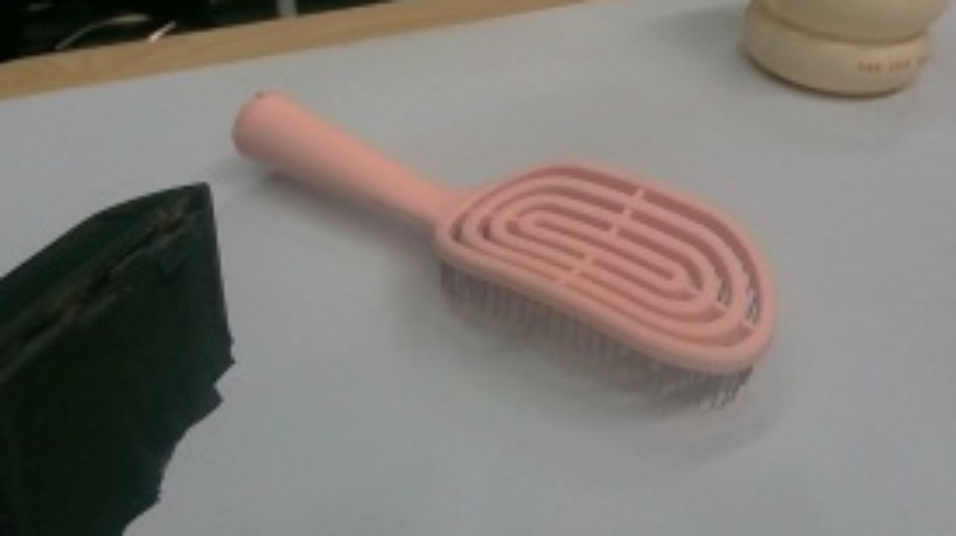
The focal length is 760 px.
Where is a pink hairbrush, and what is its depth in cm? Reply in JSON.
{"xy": [579, 250], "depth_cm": 25.2}
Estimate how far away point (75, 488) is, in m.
0.06
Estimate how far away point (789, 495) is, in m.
0.22
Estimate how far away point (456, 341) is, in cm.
26.2
